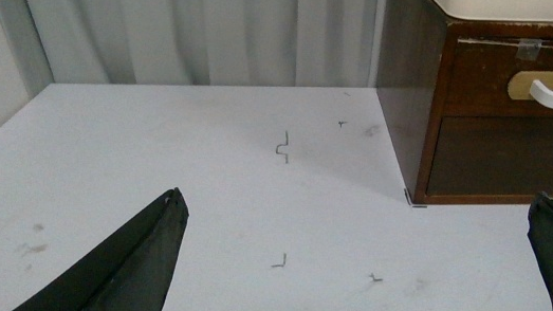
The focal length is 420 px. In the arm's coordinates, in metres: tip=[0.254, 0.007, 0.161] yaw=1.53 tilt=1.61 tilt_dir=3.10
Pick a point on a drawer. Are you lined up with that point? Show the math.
Drawer: at (487, 157)
Spot straight below the gripper: below the picture
Gap right in the picture ≈ 0.181 m
Gap up in the picture ≈ 0.276 m
Picture right, in the arm's axes = (cos(yaw), sin(yaw)) = (cos(1.53), sin(1.53)) = (0.041, 0.999)
Picture up, in the arm's axes = (-sin(yaw), cos(yaw)) = (-0.999, 0.041)
Move = gap right * picture right + gap up * picture up = 0.181 * (0.041, 0.999) + 0.276 * (-0.999, 0.041) = (-0.268, 0.192) m
Goal = tip + move = (0.254, 0.007) + (-0.268, 0.192) = (-0.014, 0.199) m
Length of the move = sqrt((-0.268)^2 + 0.192^2) = 0.330 m
Lined up (within 0.02 m)? 0.330 >= 0.02, so no
